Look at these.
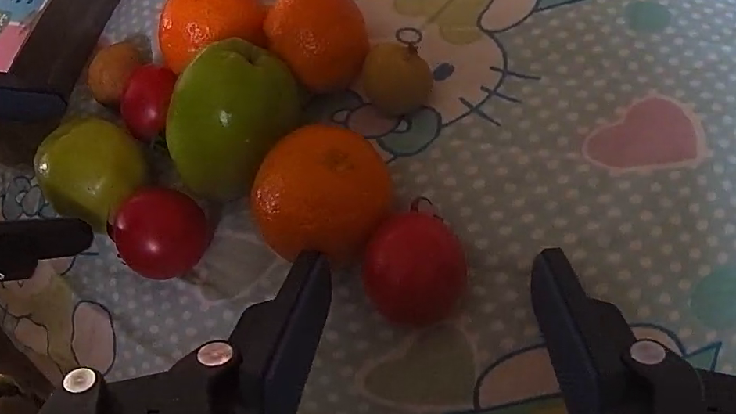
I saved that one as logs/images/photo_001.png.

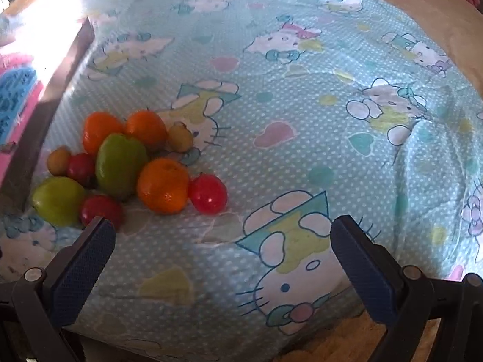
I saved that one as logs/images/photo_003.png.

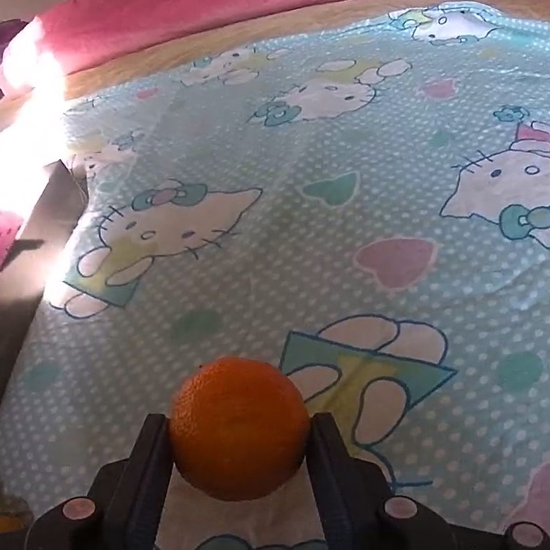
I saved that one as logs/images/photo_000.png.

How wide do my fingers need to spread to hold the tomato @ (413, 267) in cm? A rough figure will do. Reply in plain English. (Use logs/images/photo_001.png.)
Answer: 3 centimeters, roughly.
